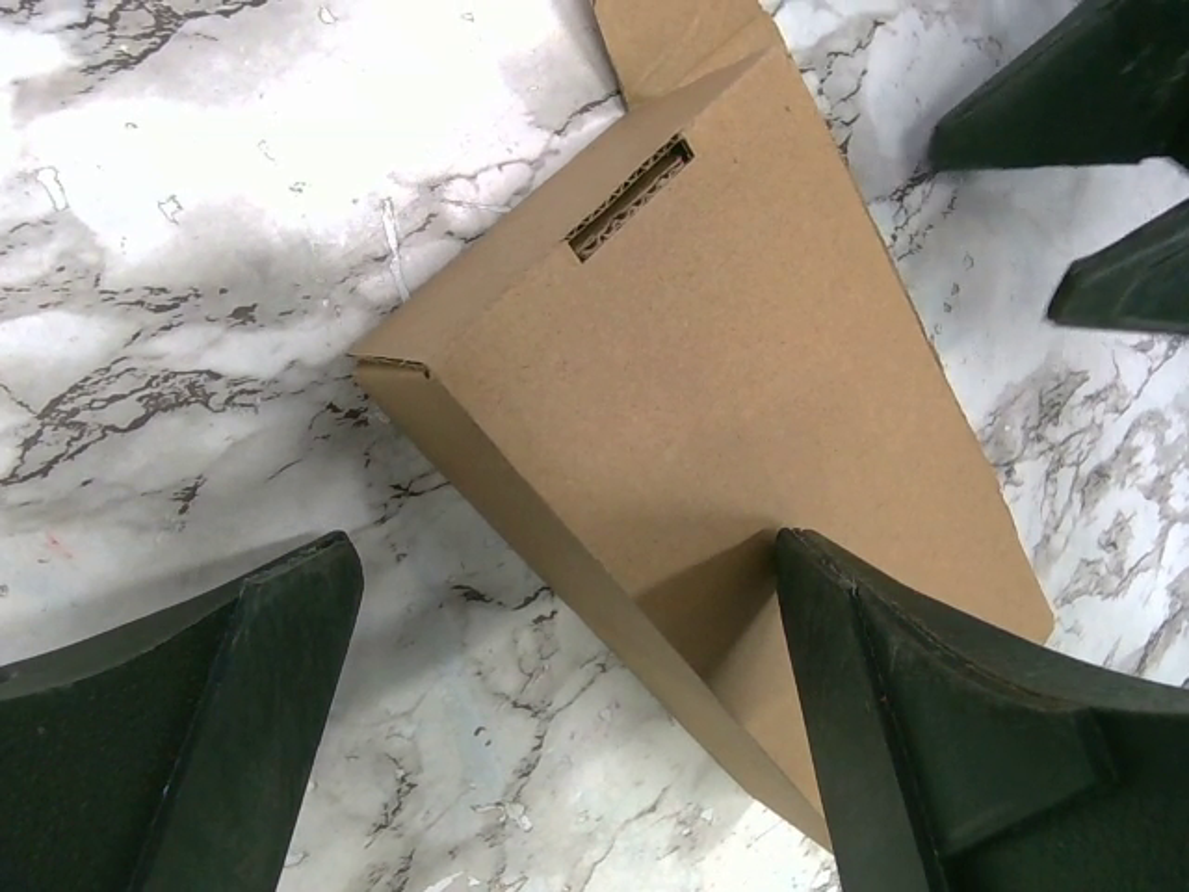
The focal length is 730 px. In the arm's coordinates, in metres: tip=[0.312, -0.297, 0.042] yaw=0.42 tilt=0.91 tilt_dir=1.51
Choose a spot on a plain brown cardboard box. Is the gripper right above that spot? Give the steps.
Plain brown cardboard box: pixel (695, 389)
Going straight down, the gripper lands at: (566, 546)
Error right in the picture ≈ 0.014 m
Error up in the picture ≈ 0.032 m
Picture right, in the arm's axes = (cos(yaw), sin(yaw)) = (cos(0.42), sin(0.42)) = (0.913, 0.408)
Picture up, in the arm's axes = (-sin(yaw), cos(yaw)) = (-0.408, 0.913)
Move = error right × picture right + error up × picture up = 0.014 × (0.913, 0.408) + 0.032 × (-0.408, 0.913) = (0.000, 0.035) m
Goal = tip + move = (0.312, -0.297) + (0.000, 0.035) = (0.312, -0.262) m
Length of the move = √(0.000² + 0.035²) = 0.035 m
Lined up (within 0.02 m)? 0.035 ≥ 0.02, so no
